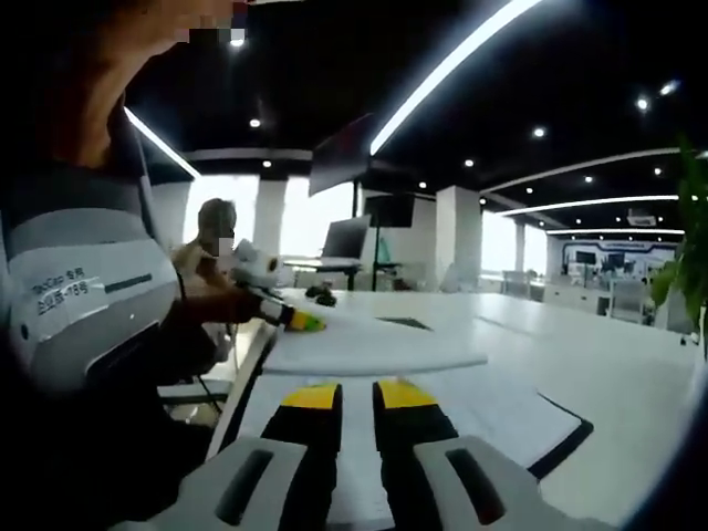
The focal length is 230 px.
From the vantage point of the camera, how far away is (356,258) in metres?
1.093

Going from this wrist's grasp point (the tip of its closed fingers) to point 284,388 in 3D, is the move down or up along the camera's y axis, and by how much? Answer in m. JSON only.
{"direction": "down", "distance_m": 0.066}

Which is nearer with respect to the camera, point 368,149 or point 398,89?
point 368,149

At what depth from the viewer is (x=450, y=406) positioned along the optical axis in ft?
0.645

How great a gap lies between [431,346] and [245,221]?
16.071ft

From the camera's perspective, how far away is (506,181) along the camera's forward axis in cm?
392.3

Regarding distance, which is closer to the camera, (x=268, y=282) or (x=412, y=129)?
(x=268, y=282)

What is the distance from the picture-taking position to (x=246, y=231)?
4442 mm

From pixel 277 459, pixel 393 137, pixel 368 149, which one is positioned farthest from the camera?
pixel 393 137

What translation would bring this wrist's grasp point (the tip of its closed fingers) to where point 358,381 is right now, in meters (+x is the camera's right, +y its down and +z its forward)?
(-0.010, 0.071, 0.124)

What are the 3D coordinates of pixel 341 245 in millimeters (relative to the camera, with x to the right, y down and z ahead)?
(-84, -145, 1220)

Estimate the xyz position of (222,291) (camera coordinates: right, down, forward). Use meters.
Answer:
(-0.220, 0.031, 0.339)

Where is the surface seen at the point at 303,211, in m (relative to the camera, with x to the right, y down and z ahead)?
(-1.121, -1.269, 4.690)

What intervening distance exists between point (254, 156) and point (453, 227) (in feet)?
13.782

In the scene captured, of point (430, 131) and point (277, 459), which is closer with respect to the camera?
point (277, 459)

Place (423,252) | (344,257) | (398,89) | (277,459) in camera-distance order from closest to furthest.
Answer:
(277,459) < (344,257) < (398,89) < (423,252)

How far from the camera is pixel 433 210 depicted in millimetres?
5188

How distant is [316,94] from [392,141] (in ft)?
5.126

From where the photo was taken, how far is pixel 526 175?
3375mm

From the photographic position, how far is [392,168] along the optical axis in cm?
438.1

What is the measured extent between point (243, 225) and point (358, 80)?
141.74 inches

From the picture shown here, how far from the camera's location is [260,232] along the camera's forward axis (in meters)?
4.516

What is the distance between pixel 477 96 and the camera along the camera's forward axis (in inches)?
76.77

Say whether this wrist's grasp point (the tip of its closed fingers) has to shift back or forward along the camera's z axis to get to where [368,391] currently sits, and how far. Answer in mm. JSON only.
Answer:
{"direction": "forward", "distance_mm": 102}

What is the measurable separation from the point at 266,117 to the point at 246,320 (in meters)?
3.576

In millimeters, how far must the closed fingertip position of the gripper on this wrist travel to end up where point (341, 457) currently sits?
80

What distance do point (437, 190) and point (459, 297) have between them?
461.9 centimetres
